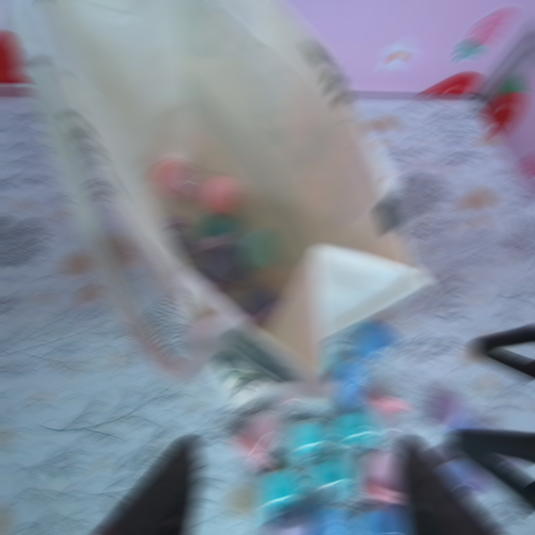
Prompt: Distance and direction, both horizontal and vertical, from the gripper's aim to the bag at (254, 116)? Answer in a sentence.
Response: Shift 1.6 in left and 3.4 in up.

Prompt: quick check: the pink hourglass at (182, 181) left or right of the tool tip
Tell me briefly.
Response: Left.

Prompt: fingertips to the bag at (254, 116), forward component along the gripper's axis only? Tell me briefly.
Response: 8.9 in from the fingertips.

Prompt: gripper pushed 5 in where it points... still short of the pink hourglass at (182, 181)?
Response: yes

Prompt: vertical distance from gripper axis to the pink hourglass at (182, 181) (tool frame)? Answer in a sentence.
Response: That's 0.7 in up, gripper frame.

